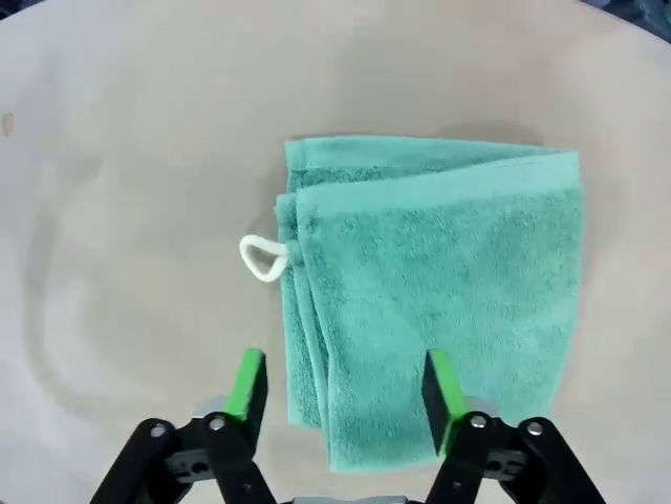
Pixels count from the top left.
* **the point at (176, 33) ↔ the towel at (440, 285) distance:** 22 centimeters.
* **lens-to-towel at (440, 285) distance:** 20 centimeters.
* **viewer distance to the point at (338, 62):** 19 centimeters.
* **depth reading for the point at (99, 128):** 20 centimeters.
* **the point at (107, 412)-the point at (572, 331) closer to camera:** The point at (572, 331).
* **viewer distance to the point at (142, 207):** 22 centimeters.
